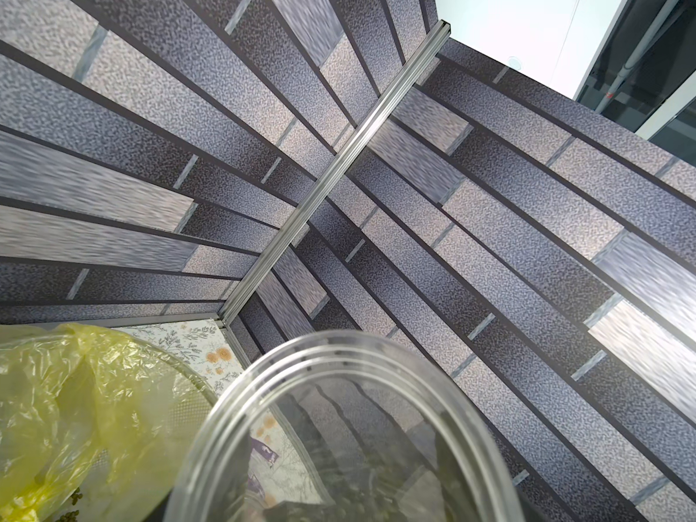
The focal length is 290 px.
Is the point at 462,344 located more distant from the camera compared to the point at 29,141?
yes
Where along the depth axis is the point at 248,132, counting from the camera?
Depth: 567 mm.
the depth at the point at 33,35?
304 mm or so.
